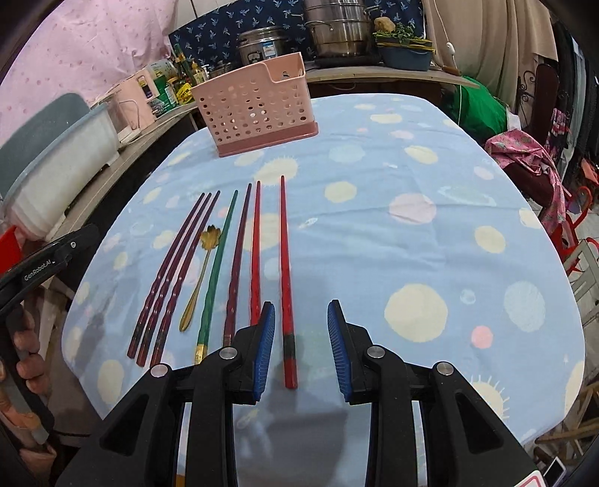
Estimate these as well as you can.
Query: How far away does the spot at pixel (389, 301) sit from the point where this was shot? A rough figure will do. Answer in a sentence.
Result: Its depth is about 6 inches.
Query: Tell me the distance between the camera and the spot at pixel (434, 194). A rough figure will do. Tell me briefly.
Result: 8 inches or so.
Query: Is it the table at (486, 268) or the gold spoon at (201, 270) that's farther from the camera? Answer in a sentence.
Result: The more distant is the gold spoon.
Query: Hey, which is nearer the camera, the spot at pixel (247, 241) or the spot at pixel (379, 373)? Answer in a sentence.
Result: That's the spot at pixel (379, 373).
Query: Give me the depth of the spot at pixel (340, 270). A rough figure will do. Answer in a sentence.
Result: I'd estimate 7 inches.
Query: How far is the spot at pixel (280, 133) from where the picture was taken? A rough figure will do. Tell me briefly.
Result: About 14 inches.
